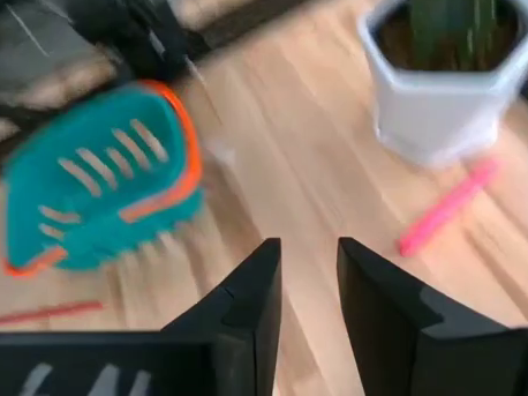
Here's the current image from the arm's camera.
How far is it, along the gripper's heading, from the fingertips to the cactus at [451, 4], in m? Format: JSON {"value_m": 0.196}
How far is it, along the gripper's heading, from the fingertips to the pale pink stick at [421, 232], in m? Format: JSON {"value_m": 0.232}
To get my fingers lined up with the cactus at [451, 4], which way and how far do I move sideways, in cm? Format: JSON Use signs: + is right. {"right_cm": 11.1}
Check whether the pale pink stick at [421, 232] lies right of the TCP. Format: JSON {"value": true}
